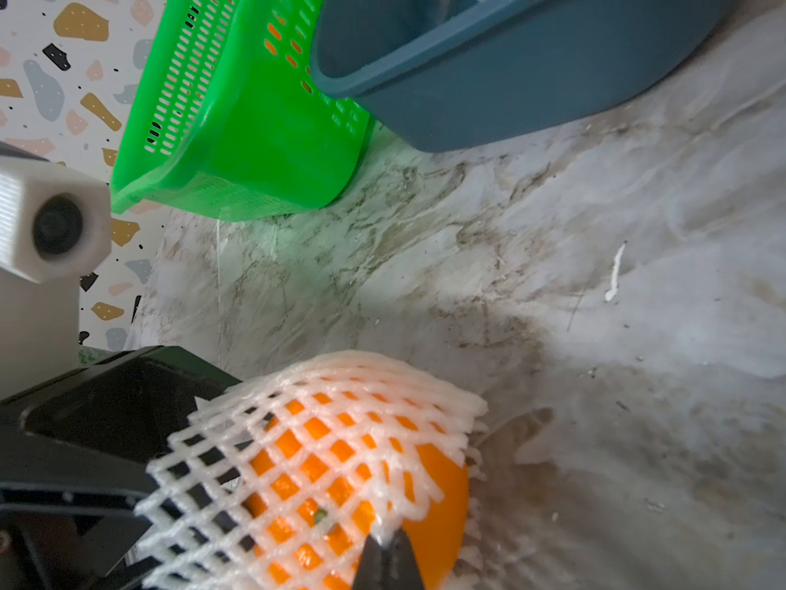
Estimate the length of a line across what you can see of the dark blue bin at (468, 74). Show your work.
Physical span: about 13.2 cm
Edge pixels: (312, 75), (665, 75)
Span in pixels = 665 - 312 = 353 px
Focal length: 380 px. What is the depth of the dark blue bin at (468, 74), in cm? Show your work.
Distance = focal length * physical span / span in pixels = 380 * 13.2 / 353 = 14.2 cm
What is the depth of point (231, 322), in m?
0.33
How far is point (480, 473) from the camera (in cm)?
14.2
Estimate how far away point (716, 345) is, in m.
0.10
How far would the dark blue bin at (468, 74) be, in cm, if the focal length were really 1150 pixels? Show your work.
Distance = focal length * physical span / span in pixels = 1150 * 13.2 / 353 = 43.0 cm
